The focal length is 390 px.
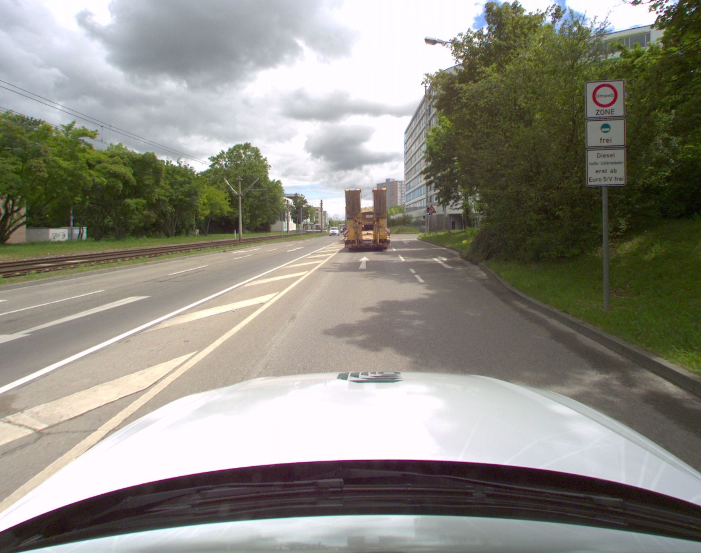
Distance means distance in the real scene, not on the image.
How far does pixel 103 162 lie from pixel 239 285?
2670 centimetres

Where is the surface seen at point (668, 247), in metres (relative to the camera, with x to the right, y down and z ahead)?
(6.88, -0.62, 8.11)

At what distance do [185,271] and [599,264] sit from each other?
41.1 feet

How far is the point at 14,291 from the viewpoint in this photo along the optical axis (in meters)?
10.4

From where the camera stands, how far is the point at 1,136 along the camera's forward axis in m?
21.7

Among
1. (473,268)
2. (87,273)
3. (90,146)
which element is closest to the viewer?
(473,268)

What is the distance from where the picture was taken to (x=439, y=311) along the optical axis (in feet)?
22.5

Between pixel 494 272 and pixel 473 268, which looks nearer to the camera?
pixel 494 272

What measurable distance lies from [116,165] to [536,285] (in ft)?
104

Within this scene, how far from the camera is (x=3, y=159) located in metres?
19.8

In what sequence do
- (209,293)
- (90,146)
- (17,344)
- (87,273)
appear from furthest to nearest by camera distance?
1. (90,146)
2. (87,273)
3. (209,293)
4. (17,344)

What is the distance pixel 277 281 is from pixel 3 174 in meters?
19.5

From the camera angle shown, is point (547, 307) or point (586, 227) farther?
point (586, 227)

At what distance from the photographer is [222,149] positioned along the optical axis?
73.4 meters

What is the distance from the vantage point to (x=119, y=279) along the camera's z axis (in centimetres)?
1209

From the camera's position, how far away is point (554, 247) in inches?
407

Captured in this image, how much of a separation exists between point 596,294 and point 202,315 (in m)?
7.02

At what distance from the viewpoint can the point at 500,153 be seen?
34.1 ft

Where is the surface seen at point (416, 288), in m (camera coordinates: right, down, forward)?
(1.58, 0.25, 9.18)

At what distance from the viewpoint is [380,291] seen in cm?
886

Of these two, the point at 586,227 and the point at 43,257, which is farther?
the point at 43,257

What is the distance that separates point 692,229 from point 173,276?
13.9 metres

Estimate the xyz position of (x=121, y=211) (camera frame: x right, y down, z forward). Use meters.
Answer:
(-19.53, -5.67, 33.60)
